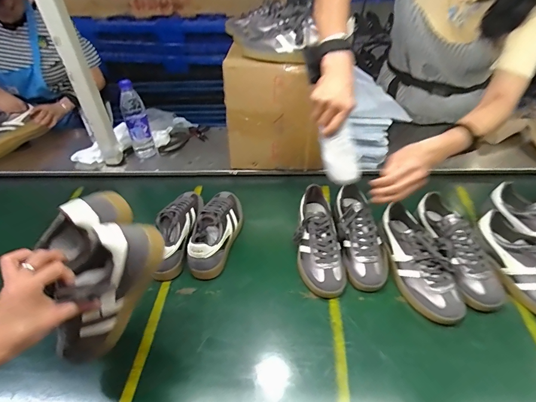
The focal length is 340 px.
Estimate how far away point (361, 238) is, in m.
0.70
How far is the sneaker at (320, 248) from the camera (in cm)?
74.0
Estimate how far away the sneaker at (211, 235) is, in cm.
77.1
